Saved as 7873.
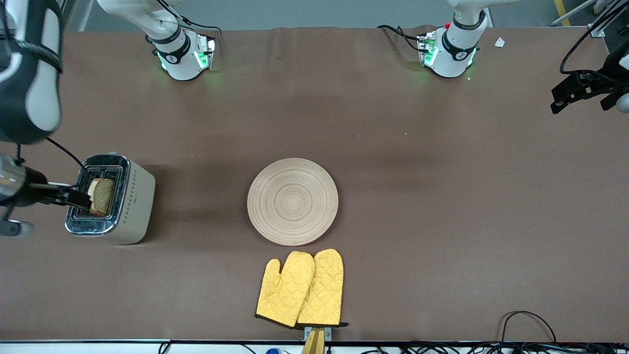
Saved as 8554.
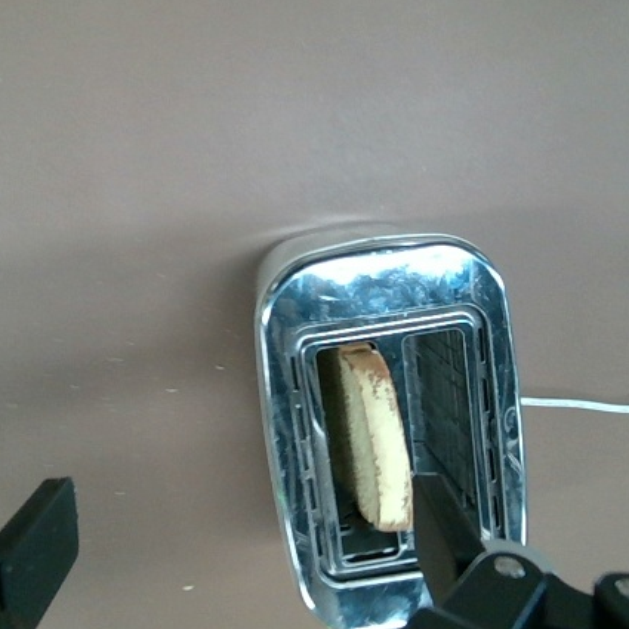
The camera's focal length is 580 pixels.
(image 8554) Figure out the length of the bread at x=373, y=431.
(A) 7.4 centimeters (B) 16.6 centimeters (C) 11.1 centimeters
(C) 11.1 centimeters
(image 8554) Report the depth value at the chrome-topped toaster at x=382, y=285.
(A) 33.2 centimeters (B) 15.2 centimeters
(A) 33.2 centimeters
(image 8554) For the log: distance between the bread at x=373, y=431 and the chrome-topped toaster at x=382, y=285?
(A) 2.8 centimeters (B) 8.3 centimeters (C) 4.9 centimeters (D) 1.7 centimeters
(B) 8.3 centimeters
